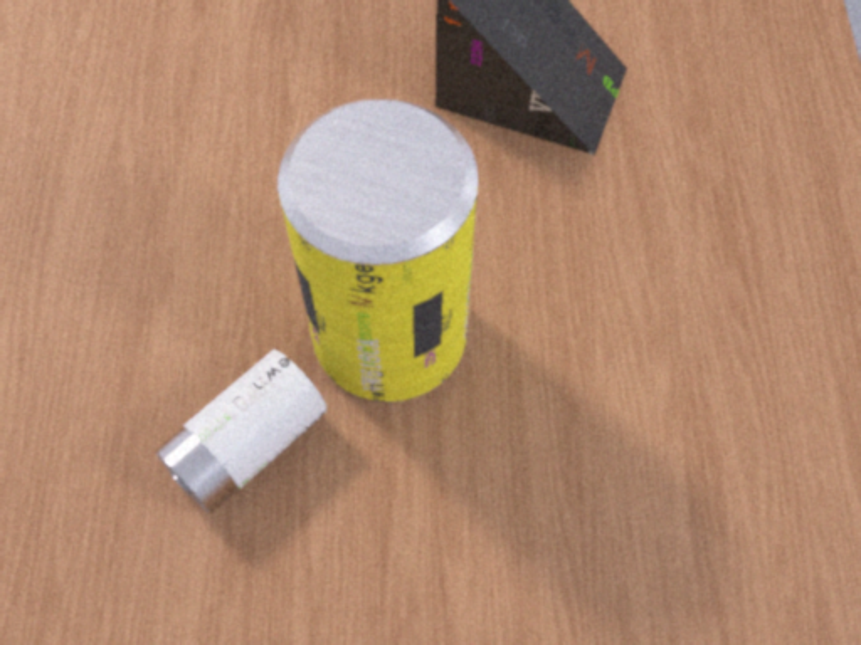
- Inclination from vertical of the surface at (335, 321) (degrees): 0
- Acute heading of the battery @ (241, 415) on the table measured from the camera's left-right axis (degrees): 45
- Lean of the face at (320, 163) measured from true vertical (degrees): 90
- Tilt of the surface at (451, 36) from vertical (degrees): 0
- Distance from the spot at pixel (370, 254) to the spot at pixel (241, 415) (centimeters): 10.4
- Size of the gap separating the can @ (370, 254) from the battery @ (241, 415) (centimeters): 1.3
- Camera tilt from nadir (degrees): 27
